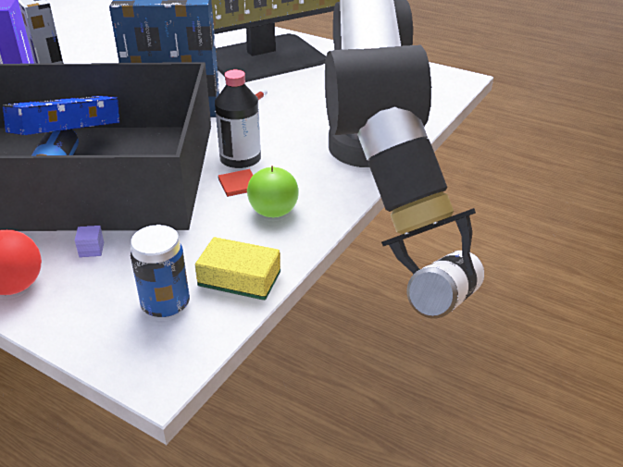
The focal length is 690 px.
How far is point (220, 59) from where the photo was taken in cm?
141.6

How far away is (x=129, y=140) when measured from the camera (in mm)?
1169

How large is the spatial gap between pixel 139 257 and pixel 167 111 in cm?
47.4

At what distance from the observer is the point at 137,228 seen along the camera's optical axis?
3.186 ft

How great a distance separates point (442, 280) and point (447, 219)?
83mm

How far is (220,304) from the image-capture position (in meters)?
0.853

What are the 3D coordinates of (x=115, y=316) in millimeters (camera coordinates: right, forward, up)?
(-238, 836, -101)

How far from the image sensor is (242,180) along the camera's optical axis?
1060mm

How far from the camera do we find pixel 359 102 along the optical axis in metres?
0.730

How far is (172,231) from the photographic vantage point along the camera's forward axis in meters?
0.804

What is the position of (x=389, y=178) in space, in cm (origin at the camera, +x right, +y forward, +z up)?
(8.3, 74.3, 5.9)

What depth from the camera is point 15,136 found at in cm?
117.9

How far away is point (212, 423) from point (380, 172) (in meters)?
0.958

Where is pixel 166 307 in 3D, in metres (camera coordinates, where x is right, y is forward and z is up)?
(-0.172, 0.819, -0.088)

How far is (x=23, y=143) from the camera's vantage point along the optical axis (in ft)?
3.802

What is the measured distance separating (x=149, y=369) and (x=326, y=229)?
32.8cm
